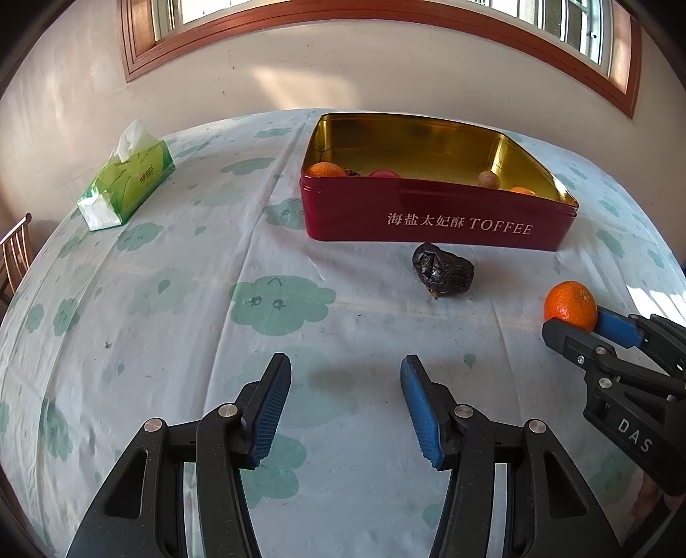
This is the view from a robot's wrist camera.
- From the camera's point of view, is the spot at pixel <544, 173> or the spot at pixel <230, 354> farther away?
- The spot at pixel <544, 173>.
- So how much further back is the spot at pixel <356, 256> than the spot at pixel <421, 309>, then? (Unit: cm)
- 2.7 centimetres.
- Work out how far the spot at pixel <284, 373> is from the camera's viewpoint. (Unit: cm)
- 10.9 centimetres.
- The spot at pixel <410, 318> — depth? (Unit: cm)
- 14.9 centimetres.
- Checking: how far is the spot at pixel <364, 313> from my camera right now? (Unit: cm)
- 15.2 centimetres.
- Not the pixel distance, the real one: how far is the spot at pixel <410, 318> from the spot at pixel <544, 173>? (Unit: cm)
- 21.8 centimetres.
